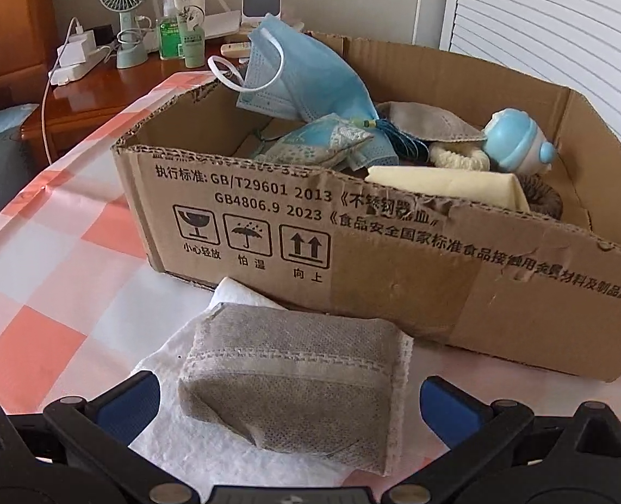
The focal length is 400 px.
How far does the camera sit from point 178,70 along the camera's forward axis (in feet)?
2.025

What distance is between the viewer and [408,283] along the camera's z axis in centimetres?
15.7

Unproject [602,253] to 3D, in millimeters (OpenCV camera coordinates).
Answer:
(103, -2, 116)

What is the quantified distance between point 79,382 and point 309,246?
125 mm

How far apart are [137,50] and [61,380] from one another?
0.689 meters

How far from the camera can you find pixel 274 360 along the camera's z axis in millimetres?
151

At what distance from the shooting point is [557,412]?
0.507 ft

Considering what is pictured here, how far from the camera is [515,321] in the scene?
0.151 m

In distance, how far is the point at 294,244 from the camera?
16.2 centimetres

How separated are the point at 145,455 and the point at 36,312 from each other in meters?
0.114

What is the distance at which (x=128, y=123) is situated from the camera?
33.9 cm

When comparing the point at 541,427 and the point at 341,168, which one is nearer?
the point at 541,427

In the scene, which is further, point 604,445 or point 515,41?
point 515,41

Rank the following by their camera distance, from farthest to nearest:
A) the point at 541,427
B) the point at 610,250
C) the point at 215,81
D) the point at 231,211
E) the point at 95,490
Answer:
the point at 215,81, the point at 231,211, the point at 610,250, the point at 541,427, the point at 95,490

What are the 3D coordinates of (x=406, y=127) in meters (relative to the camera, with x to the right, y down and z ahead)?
(0.063, -0.082, 0.253)

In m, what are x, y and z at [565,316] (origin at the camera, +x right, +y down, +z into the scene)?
(0.104, 0.024, 0.140)

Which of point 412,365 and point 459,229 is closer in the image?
point 459,229

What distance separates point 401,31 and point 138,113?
764 mm

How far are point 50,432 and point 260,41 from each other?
0.216 meters

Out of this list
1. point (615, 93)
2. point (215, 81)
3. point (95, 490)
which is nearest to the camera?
point (95, 490)

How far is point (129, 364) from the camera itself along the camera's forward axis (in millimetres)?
170

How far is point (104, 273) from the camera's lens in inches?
8.30

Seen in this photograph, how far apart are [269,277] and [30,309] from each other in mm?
142
